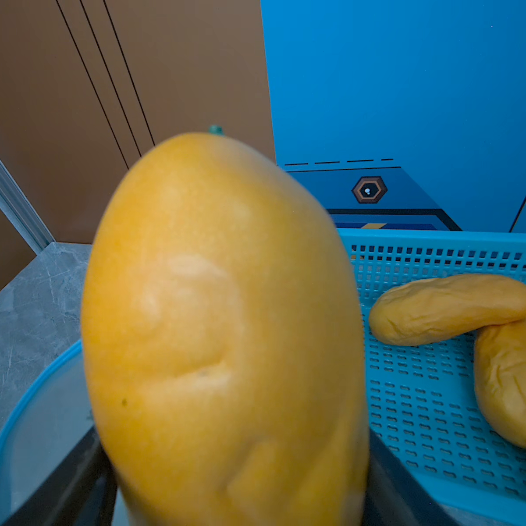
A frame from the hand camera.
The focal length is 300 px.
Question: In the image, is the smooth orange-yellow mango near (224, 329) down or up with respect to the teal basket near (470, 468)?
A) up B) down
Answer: A

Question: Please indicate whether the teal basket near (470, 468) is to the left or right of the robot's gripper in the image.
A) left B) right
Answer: B

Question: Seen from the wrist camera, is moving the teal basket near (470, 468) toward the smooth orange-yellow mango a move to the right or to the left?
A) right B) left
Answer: B

